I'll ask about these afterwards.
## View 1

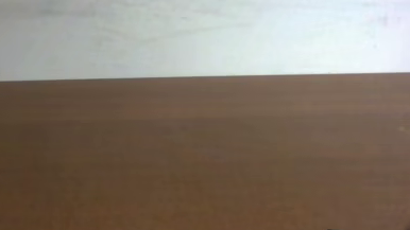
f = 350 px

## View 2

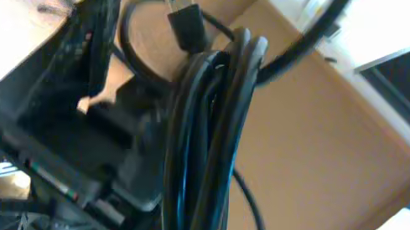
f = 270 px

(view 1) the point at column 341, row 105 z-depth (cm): 56.4
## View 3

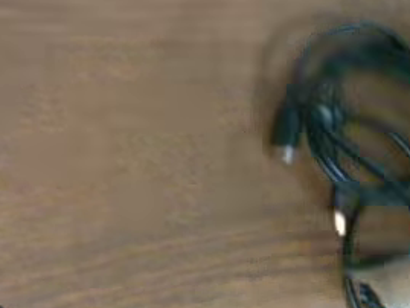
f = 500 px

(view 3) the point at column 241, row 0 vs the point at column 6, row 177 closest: point at column 6, row 177
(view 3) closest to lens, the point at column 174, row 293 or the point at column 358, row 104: point at column 174, row 293
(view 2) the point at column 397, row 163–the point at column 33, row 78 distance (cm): 109.6
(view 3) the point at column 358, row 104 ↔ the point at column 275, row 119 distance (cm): 6.9
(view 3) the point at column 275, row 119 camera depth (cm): 34.1
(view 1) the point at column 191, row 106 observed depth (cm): 53.5
